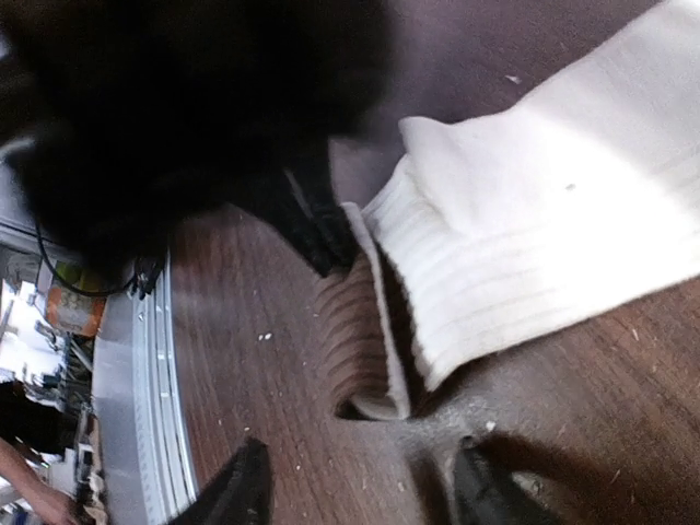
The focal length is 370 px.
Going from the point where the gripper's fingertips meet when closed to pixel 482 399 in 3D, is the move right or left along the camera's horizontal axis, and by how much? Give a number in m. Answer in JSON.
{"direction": "right", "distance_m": 0.034}

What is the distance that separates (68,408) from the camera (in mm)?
2005

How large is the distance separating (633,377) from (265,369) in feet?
0.519

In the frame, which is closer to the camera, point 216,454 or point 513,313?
point 513,313

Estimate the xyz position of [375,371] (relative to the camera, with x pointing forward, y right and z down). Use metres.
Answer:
(0.102, 0.006, 0.032)

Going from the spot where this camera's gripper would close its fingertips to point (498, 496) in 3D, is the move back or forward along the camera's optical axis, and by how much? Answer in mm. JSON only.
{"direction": "back", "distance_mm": 30}

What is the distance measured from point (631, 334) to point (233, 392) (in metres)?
0.191

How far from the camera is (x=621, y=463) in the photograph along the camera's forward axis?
63 millimetres

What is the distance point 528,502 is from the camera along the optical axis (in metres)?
0.058

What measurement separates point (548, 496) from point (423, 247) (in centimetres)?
8.3

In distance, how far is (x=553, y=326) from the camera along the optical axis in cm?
8.6

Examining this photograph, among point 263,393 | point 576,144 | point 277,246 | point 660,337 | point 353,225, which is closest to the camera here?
point 660,337

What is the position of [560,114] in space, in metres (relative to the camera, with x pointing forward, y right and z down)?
(0.098, 0.064, -0.045)

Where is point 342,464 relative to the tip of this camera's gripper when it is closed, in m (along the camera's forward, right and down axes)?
(0.032, -0.006, 0.021)

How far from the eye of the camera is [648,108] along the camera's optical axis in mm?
76

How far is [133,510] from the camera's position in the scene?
0.287 metres

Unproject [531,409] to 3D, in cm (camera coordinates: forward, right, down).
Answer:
(8.5, 4.6, 3.9)

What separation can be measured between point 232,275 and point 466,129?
17.3 cm

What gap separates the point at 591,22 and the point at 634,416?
0.128 meters

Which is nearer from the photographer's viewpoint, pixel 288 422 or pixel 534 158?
pixel 534 158

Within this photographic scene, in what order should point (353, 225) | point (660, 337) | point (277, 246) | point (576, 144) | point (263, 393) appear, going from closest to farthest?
point (660, 337) → point (576, 144) → point (353, 225) → point (263, 393) → point (277, 246)

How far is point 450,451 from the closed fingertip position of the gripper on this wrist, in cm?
2.7

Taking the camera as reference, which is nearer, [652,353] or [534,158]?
[652,353]

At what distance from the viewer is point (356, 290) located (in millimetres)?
119

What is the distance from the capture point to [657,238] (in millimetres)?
70

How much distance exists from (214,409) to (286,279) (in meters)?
0.100

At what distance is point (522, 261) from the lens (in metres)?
0.094
